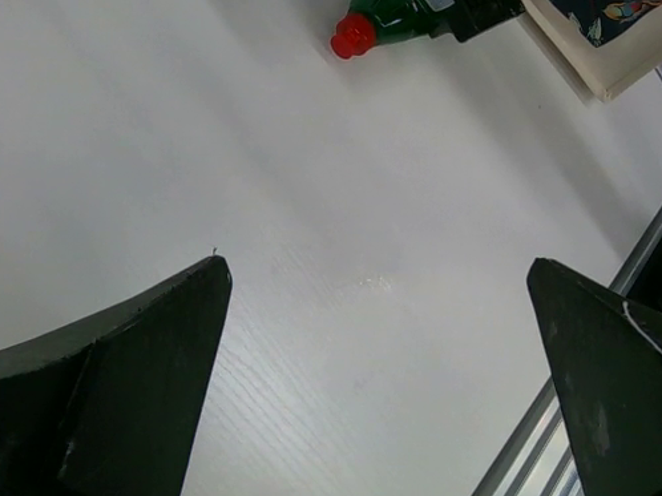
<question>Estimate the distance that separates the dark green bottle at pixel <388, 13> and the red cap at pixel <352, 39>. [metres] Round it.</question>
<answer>That's roughly 0.04 metres.</answer>
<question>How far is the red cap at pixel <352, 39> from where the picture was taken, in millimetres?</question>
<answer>384 millimetres from the camera.</answer>
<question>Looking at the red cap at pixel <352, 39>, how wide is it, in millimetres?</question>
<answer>I'd say 34 millimetres.</answer>
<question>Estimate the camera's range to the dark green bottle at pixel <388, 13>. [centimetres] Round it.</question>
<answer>Estimated at 40 centimetres.</answer>
